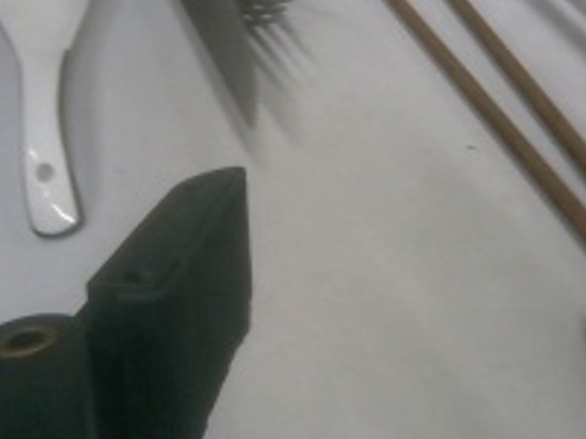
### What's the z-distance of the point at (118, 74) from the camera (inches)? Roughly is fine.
Close to 10 inches.

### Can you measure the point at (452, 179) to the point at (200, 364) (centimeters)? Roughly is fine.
Somewhere around 14 centimeters.

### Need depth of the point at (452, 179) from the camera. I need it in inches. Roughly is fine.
Looks like 8 inches.

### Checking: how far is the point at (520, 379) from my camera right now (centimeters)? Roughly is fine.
I'd estimate 18 centimeters.

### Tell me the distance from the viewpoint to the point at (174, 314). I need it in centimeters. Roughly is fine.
The camera is 7 centimeters from the point at (174, 314).

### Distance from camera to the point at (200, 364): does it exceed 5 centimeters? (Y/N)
Y

